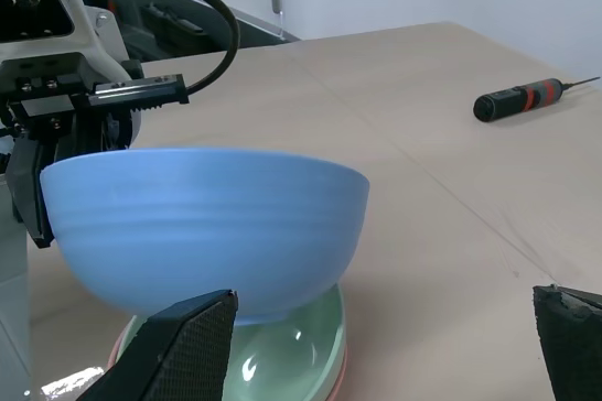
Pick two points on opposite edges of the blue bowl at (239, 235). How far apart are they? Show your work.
Real size ≈ 12.5 cm
Edges: (51, 224), (356, 243)
Size in pixels = √((356 - 51)² + (243 - 224)²) = 306 px
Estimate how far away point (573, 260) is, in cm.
40.6
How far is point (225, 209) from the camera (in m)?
0.15
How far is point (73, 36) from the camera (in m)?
0.22
